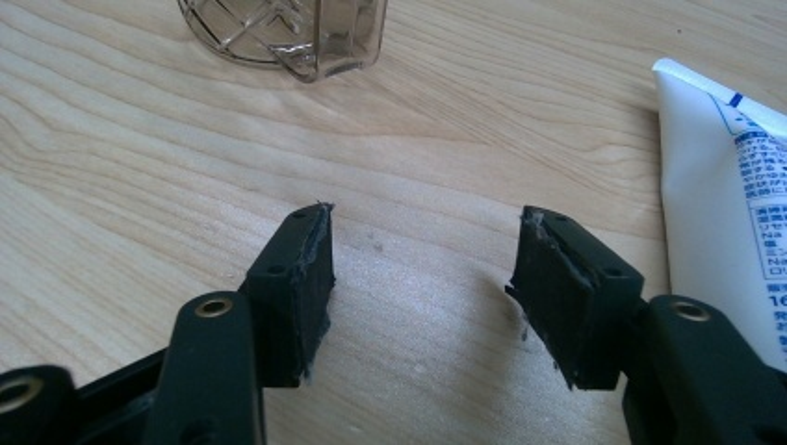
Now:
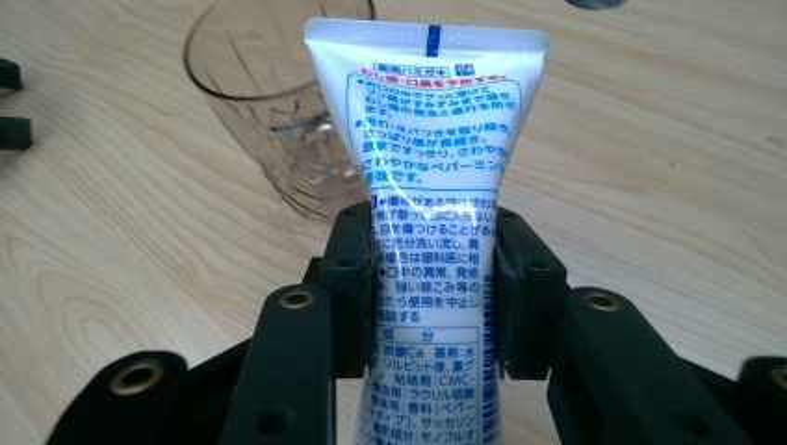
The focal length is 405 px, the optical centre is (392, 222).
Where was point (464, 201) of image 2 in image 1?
out of view
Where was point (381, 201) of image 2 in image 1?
moved
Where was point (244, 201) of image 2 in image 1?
[116, 37]
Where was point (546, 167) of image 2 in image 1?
[550, 25]
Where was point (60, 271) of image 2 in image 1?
out of view
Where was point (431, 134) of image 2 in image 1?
out of view
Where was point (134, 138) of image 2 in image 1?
out of view
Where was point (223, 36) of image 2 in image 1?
out of view
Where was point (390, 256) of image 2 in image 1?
moved
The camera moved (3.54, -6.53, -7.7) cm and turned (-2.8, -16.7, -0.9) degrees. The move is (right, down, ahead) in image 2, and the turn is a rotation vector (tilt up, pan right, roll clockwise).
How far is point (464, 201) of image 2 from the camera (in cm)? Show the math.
Same point in image 1: out of view, so can't triangulate
Depth ≈ 8.6 cm
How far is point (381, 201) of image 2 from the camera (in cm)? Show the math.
Same point in image 1: it moved, so can't triangulate
Depth ≈ 8.8 cm
